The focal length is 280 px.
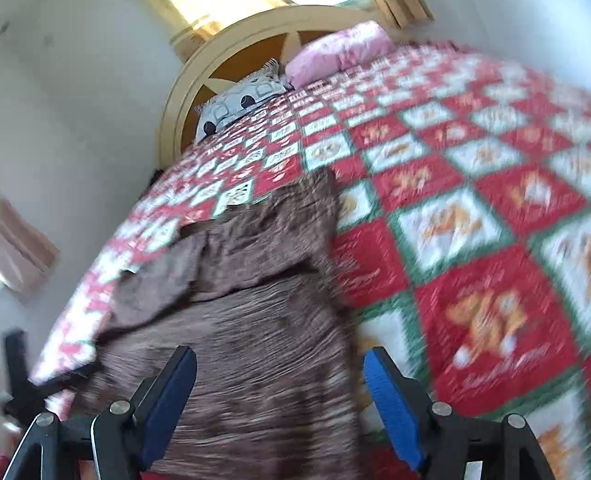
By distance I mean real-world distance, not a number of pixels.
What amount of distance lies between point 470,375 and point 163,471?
0.228 metres

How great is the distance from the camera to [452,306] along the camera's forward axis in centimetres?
15.1

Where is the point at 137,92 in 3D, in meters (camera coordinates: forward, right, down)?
(1.557, -1.067, -1.076)

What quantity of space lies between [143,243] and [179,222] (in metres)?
0.137

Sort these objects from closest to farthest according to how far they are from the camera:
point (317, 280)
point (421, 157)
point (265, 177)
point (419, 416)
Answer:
point (419, 416) → point (317, 280) → point (421, 157) → point (265, 177)

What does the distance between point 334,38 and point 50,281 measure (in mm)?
2016

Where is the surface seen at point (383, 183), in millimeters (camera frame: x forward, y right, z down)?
(306, 100, -65)

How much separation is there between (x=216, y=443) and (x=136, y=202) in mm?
2280

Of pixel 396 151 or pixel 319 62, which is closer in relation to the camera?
pixel 396 151

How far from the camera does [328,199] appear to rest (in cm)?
31.3

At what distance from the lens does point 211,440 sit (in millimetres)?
157

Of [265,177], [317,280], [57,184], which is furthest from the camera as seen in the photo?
[57,184]

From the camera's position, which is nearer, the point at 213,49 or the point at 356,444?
the point at 356,444

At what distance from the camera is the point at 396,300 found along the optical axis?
0.176 metres

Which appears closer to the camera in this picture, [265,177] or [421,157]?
[421,157]

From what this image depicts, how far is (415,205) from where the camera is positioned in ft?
0.807

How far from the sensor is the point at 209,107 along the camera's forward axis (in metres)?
1.472

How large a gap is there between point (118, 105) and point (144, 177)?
2.053 ft

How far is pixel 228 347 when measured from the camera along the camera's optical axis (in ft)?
0.723

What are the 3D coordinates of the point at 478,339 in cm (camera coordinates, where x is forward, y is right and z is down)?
(12.7, 10.3, 5.2)

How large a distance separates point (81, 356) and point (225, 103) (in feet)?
4.598

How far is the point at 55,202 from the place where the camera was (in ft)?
4.393

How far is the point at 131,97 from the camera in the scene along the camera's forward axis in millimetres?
1572
